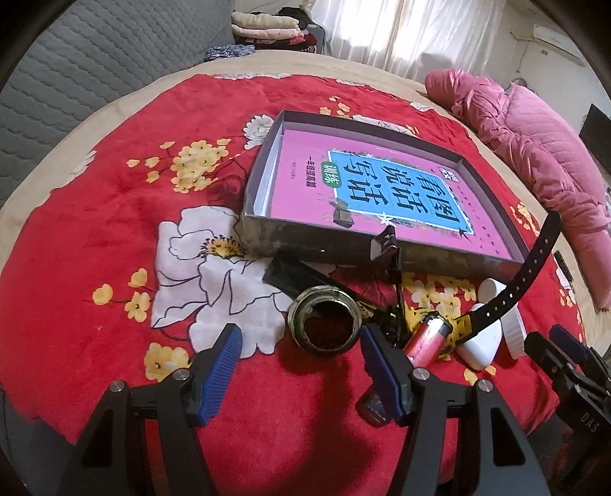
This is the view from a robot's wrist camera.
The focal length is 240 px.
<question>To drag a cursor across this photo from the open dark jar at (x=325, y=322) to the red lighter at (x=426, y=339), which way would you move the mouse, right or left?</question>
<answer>Right</answer>
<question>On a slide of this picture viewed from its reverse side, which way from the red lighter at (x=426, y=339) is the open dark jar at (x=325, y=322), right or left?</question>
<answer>Right</answer>
